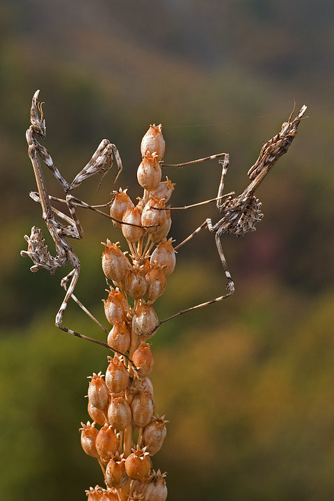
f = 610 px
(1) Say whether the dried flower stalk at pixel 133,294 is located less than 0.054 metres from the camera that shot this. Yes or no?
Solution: No
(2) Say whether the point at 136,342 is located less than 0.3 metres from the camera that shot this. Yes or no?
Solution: Yes
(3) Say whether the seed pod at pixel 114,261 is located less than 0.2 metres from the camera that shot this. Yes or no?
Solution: Yes
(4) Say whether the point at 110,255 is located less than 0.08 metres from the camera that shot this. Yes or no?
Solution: No
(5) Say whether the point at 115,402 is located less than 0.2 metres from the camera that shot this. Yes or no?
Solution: Yes
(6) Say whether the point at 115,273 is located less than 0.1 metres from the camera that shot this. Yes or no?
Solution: No
